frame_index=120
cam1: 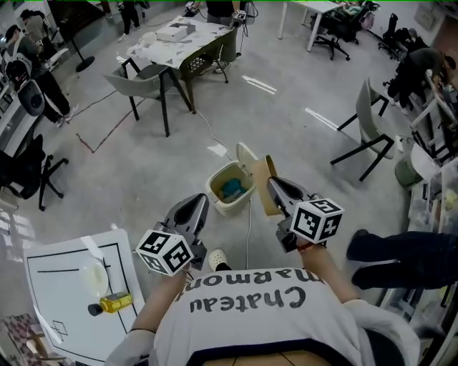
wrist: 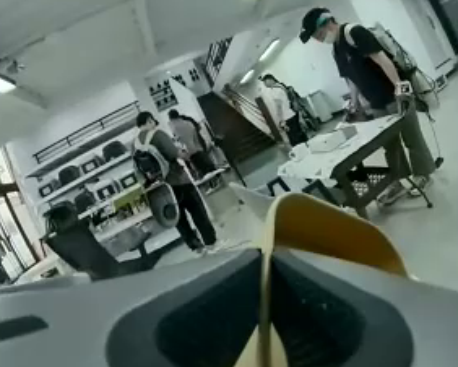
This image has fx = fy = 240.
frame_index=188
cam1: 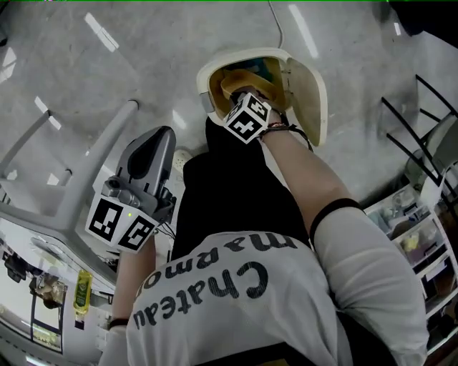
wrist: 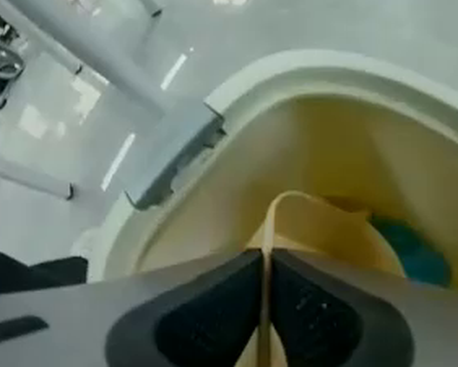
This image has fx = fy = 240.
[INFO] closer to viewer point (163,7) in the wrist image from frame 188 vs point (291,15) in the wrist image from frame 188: Point (291,15) in the wrist image from frame 188.
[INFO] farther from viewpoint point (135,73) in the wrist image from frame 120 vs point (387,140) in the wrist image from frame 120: Point (135,73) in the wrist image from frame 120.
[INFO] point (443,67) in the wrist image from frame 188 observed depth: 0.41 meters.
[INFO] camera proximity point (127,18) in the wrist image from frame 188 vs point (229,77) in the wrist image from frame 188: Point (229,77) in the wrist image from frame 188.
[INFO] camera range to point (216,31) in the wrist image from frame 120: 3.68 meters.
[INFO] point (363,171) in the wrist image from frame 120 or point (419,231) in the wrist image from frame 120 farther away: Point (363,171) in the wrist image from frame 120.
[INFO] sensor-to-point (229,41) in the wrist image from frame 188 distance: 0.72 meters.
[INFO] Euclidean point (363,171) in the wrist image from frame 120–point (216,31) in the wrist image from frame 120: 3.47 meters.
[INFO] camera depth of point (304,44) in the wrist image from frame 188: 0.59 meters.
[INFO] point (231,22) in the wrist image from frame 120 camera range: 3.68 meters.
